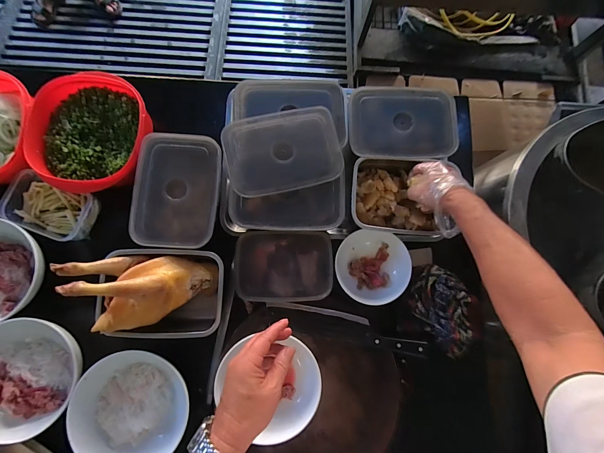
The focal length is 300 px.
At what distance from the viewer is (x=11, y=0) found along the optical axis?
1.362m

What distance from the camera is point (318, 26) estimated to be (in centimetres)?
147.6

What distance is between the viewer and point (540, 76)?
4.440 ft

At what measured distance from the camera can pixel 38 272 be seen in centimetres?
53.7

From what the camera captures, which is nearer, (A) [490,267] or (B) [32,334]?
(A) [490,267]

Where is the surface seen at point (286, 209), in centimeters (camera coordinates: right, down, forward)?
(-3.0, -3.3, 56.4)

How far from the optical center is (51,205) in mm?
595

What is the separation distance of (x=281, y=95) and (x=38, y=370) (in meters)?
0.675

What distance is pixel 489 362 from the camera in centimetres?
59.0

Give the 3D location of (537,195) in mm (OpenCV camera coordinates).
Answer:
(507, -67, 638)

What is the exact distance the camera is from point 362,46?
53.38 inches

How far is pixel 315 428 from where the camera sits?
0.546 m

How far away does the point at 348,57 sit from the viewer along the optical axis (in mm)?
1444

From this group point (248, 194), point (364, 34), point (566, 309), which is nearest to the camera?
point (566, 309)

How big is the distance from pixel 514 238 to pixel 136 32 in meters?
1.747

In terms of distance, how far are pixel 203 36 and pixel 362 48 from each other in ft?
2.474

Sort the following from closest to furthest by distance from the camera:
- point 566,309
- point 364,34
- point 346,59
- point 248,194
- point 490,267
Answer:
point 566,309
point 490,267
point 248,194
point 364,34
point 346,59

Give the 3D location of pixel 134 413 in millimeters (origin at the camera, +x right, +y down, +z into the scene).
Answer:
(-294, 327, 521)

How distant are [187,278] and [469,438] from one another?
0.612m

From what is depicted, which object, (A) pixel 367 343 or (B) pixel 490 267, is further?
(A) pixel 367 343

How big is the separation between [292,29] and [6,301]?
1.530m

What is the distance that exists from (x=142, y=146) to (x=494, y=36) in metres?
1.579

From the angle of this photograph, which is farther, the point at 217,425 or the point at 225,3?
the point at 225,3
